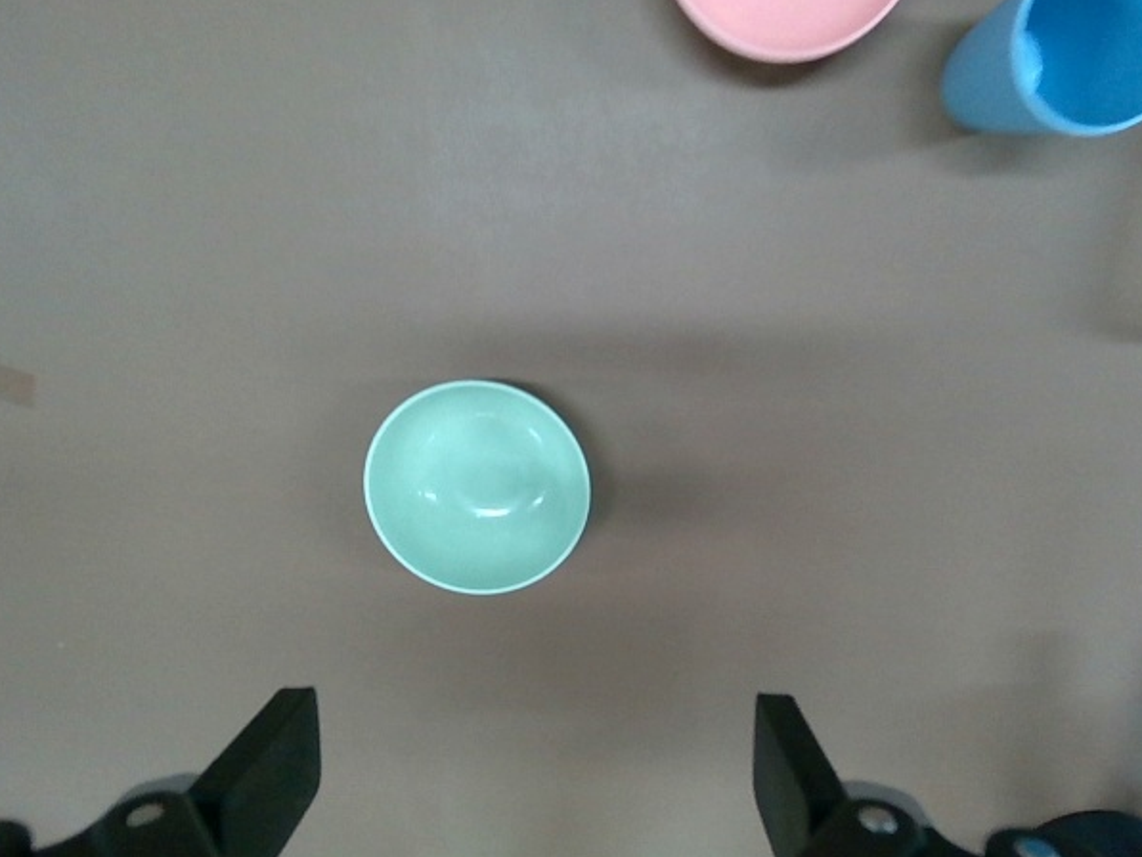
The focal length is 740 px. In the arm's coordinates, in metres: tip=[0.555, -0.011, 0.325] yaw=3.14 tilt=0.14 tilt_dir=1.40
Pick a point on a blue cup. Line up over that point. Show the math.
Blue cup: pixel (1077, 54)
Spot straight below the gripper: (581, 405)
Gap right in the image: about 0.267 m
Gap up in the image: about 0.196 m
Image right, in the arm's axes = (cos(yaw), sin(yaw)) = (cos(3.14), sin(3.14)) = (-1.000, 0.002)
Image up, in the arm's axes = (-sin(yaw), cos(yaw)) = (-0.002, -1.000)
Move = gap right * image right + gap up * image up = 0.267 * (-1.000, 0.002) + 0.196 * (-0.002, -1.000) = (-0.267, -0.195) m
Goal = tip + move = (0.555, -0.011) + (-0.267, -0.195) = (0.288, -0.206) m
Distance to move = sqrt((-0.267)^2 + (-0.195)^2) = 0.331 m
Lined up before the move (within 0.02 m)? 0.331 >= 0.02, so no
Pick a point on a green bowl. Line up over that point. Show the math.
Green bowl: pixel (475, 483)
Spot straight below the gripper: (581, 405)
Gap right in the image: about -0.071 m
Gap up in the image: about -0.049 m
Image right, in the arm's axes = (cos(yaw), sin(yaw)) = (cos(3.14), sin(3.14)) = (-1.000, 0.002)
Image up, in the arm's axes = (-sin(yaw), cos(yaw)) = (-0.002, -1.000)
Move = gap right * image right + gap up * image up = -0.071 * (-1.000, 0.002) + (-0.049) * (-0.002, -1.000) = (0.071, 0.049) m
Goal = tip + move = (0.555, -0.011) + (0.071, 0.049) = (0.626, 0.038) m
Distance to move = sqrt(0.071^2 + 0.049^2) = 0.086 m
Lined up before the move (within 0.02 m)? 0.086 >= 0.02, so no
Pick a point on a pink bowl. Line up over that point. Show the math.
Pink bowl: pixel (775, 20)
Spot straight below the gripper: (581, 405)
Gap right in the image: about 0.111 m
Gap up in the image: about 0.220 m
Image right, in the arm's axes = (cos(yaw), sin(yaw)) = (cos(3.14), sin(3.14)) = (-1.000, 0.002)
Image up, in the arm's axes = (-sin(yaw), cos(yaw)) = (-0.002, -1.000)
Move = gap right * image right + gap up * image up = 0.111 * (-1.000, 0.002) + 0.220 * (-0.002, -1.000) = (-0.111, -0.220) m
Goal = tip + move = (0.555, -0.011) + (-0.111, -0.220) = (0.444, -0.231) m
Distance to move = sqrt((-0.111)^2 + (-0.220)^2) = 0.246 m
Lined up before the move (within 0.02 m)? 0.246 >= 0.02, so no
